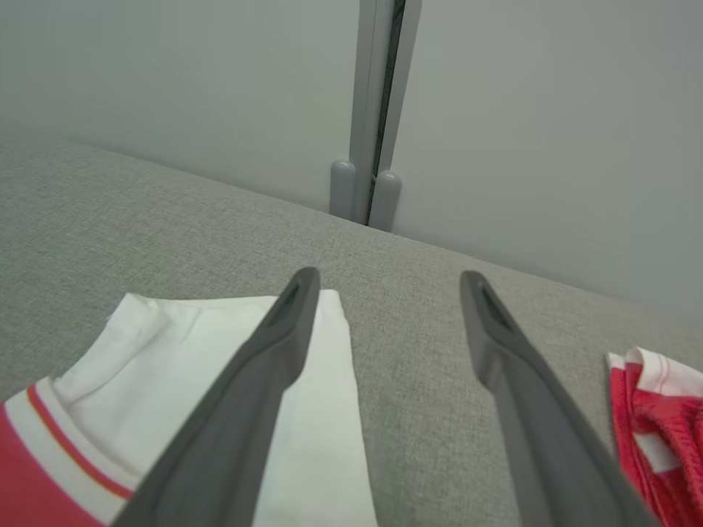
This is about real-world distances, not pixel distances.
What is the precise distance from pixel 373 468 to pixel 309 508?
0.029 metres

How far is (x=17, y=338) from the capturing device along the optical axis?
0.595 feet

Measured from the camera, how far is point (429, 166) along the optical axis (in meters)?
0.501

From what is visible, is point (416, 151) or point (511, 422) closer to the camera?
point (511, 422)

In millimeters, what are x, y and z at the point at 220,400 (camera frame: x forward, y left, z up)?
(68, 24, -25)

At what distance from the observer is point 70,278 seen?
0.210m

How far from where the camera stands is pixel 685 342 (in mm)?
227

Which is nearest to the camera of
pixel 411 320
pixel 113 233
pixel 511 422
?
pixel 511 422

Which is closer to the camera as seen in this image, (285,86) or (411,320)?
(411,320)

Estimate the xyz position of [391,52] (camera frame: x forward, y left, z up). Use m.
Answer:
(0.425, -0.048, 0.257)

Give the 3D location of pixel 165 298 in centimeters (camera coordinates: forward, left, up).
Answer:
(20.1, 9.8, -1.9)

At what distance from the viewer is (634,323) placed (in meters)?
0.236

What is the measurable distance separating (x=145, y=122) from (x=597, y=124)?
671mm

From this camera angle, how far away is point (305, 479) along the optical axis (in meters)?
0.148

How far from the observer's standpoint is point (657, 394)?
0.172 m

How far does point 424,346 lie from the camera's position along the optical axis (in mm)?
198

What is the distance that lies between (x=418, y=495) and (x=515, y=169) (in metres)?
0.428

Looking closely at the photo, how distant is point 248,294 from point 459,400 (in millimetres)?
130

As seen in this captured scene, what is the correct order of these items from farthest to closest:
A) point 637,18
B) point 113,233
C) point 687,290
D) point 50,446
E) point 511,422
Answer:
point 687,290, point 637,18, point 113,233, point 50,446, point 511,422

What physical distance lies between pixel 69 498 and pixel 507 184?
0.504m

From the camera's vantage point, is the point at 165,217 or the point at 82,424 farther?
the point at 165,217

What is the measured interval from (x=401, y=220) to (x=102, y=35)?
1.679ft

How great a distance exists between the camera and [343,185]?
55.6 centimetres
